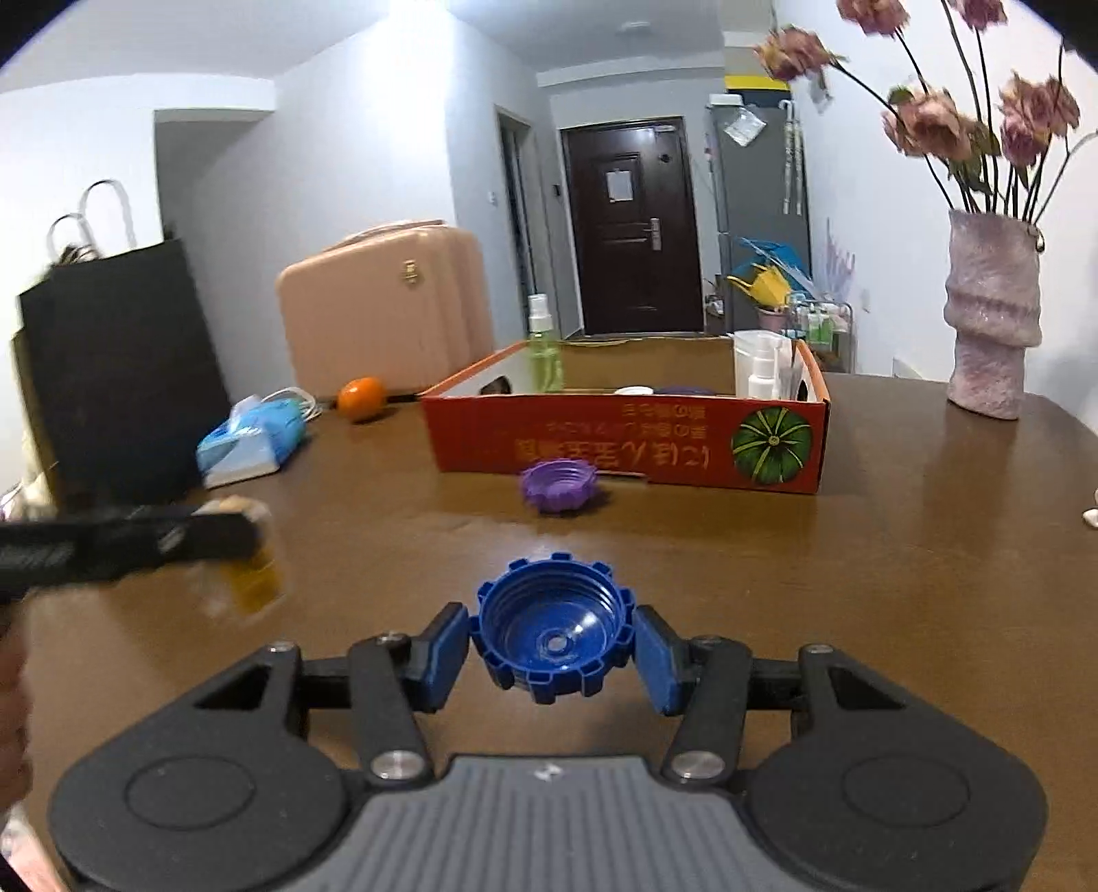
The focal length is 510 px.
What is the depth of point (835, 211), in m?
1.765
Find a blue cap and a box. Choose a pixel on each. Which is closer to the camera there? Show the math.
Blue cap: at (550, 630), depth ≈ 14.6 cm
Box: at (489, 423), depth ≈ 40.8 cm
Compare the depths: 14.6 < 40.8
Closer to the camera: blue cap
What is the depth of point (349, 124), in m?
2.382
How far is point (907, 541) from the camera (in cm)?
27.1
